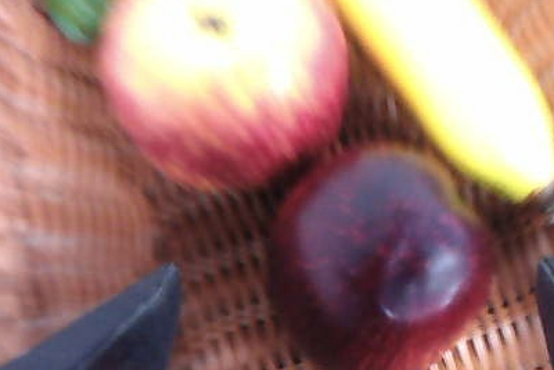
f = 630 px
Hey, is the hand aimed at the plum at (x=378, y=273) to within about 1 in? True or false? True
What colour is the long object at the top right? Bright yellow
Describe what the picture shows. A blurry close-up of a red and yellow apple-like fruit, a shiny dark maroon fruit and a long yellow fruit on woven brown wicker, with dark gripper tips at the edges.
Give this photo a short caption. Fruit on brown wicker
